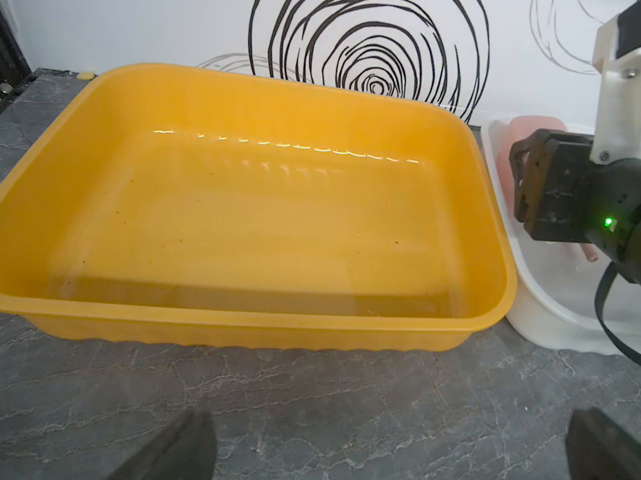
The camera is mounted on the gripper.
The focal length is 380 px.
Can you tell how far point (x=187, y=230) is from the camera in millimetres?
=> 357
How much distance lies between point (x=611, y=425) and point (x=287, y=188), point to point in millimetres?
=> 342
I'd like to know which is nearer the camera: point (x=141, y=182) or point (x=436, y=289).
=> point (x=436, y=289)
